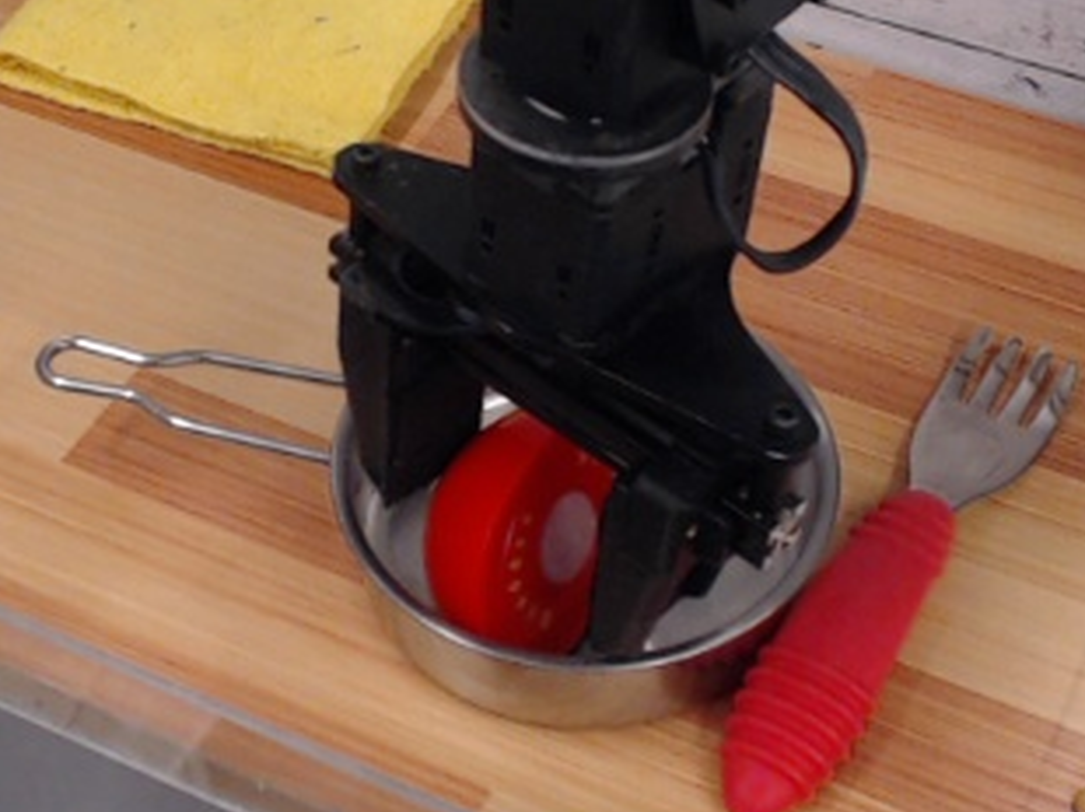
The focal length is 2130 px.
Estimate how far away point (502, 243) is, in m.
0.34
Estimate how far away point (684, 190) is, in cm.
34.4
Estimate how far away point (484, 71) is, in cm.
32.7
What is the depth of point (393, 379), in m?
0.39
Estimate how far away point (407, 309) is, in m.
0.38
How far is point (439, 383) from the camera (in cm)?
39.9
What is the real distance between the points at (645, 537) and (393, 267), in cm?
6.9
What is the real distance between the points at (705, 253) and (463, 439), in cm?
7.8
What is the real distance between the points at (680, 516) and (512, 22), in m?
0.09
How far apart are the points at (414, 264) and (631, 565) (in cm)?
6.6
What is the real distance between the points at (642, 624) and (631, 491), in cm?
3.2
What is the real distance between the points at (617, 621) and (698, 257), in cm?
6.6
